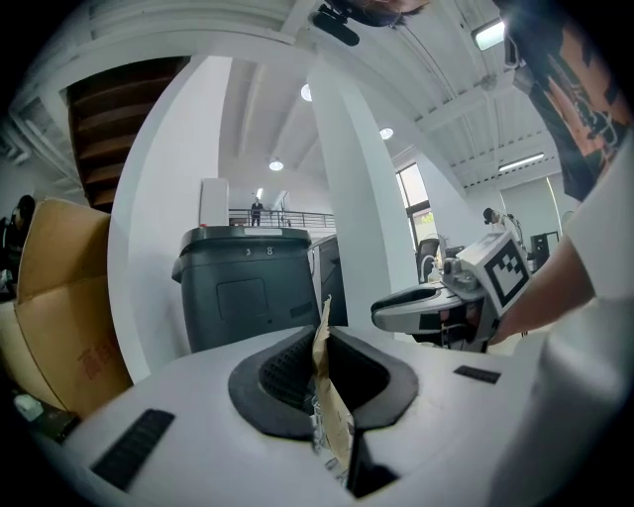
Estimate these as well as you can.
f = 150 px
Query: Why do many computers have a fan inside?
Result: A fan moves air through the computer to keep its parts from overheating.
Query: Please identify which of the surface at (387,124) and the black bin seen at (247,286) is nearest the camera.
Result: the black bin seen at (247,286)
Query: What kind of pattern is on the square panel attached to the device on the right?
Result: A black-and-white blocky marker pattern
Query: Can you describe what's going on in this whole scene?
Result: A fisheye view shows a bright indoor space with white pillars, a high ceiling and lights overhead. A gripper in the foreground holds a thin, crumpled item, with a large dark bin and an open cardboard box beyond it. Someone's arm reaches in on the right near another handheld device, and a figure stands by a railing in the background.
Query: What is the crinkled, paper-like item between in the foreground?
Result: It is between the two dark jaws of the gripper.
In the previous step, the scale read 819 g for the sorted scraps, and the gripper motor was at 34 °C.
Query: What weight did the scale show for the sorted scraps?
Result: The scale showed 819 g for the sorted scraps.
